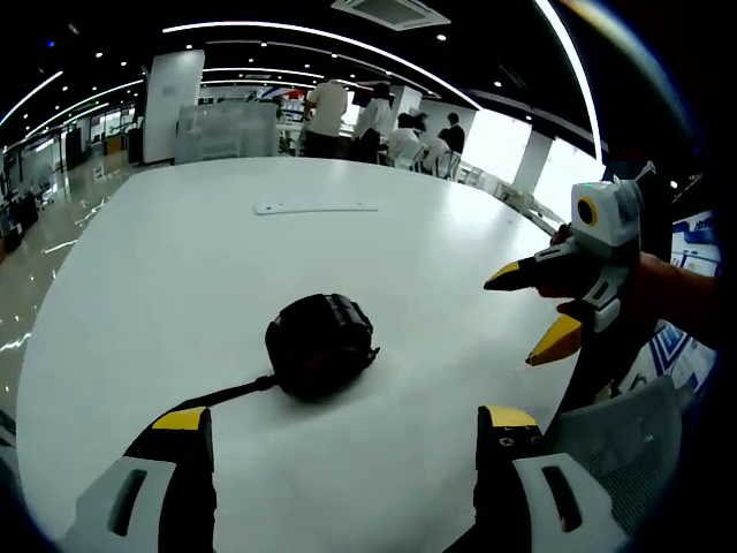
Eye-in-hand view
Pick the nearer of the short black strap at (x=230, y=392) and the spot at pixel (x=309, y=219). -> short black strap at (x=230, y=392)
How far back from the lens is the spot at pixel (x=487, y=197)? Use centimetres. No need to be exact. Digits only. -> 141
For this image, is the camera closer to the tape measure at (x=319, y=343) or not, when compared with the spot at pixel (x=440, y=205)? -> yes
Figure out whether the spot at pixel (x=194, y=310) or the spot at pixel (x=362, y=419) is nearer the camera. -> spot at pixel (x=362, y=419)
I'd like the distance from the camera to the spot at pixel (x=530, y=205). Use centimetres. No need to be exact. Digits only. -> 284
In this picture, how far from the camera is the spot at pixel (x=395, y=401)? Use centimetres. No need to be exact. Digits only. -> 22
